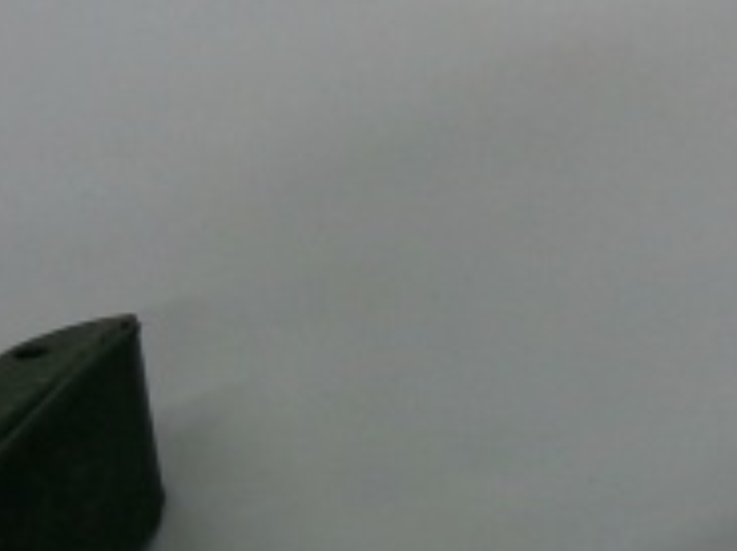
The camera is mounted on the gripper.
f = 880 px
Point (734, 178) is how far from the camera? about 11.2 cm
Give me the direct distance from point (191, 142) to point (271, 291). about 2.7 cm
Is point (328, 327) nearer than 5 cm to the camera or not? no
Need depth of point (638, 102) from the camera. about 12.0 cm
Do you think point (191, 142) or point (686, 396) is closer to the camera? point (686, 396)
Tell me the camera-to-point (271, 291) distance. about 11.3 cm
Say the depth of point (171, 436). about 10.6 cm
